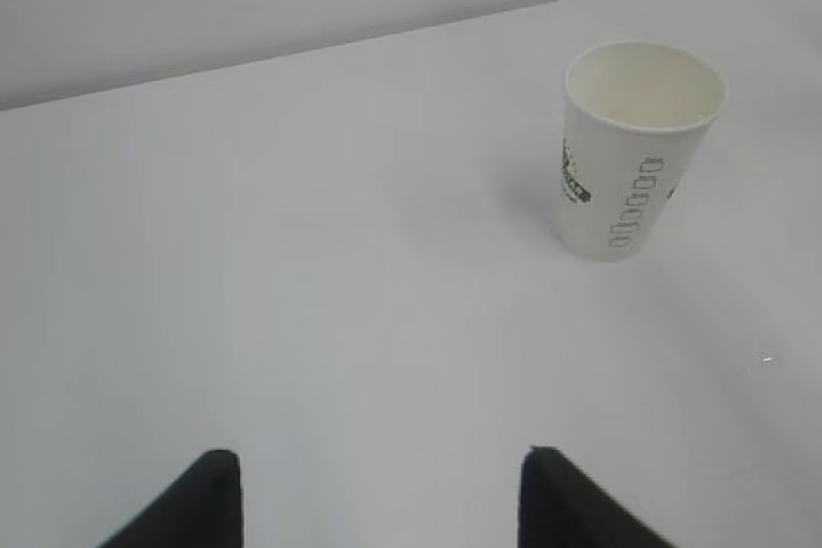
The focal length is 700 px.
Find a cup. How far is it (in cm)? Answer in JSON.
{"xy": [633, 149], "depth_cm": 37.8}
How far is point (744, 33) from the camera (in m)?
0.617
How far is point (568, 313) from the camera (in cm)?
44.2
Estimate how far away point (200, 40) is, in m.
0.632
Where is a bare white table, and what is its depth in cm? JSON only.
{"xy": [270, 284], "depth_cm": 47.0}
